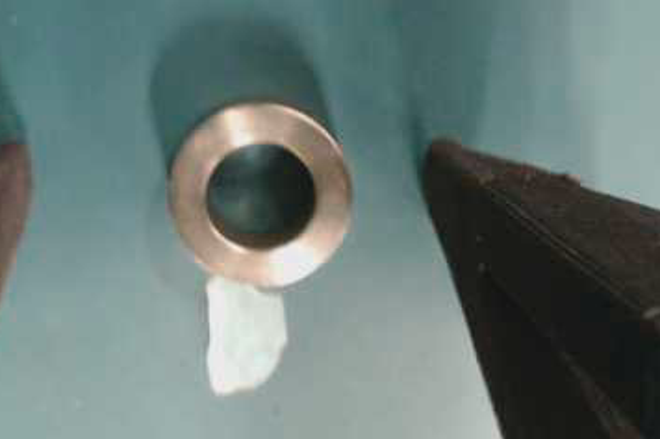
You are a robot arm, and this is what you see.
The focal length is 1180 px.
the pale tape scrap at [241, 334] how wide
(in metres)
0.010 metres

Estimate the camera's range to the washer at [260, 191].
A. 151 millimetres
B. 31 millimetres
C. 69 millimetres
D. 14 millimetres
A.

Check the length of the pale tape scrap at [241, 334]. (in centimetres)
1.5 centimetres

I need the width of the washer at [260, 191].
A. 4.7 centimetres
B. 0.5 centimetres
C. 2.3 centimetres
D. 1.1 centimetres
C.

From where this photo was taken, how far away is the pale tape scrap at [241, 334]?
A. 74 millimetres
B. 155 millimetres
B.

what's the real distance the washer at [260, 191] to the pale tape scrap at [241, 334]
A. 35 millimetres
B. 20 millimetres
B.

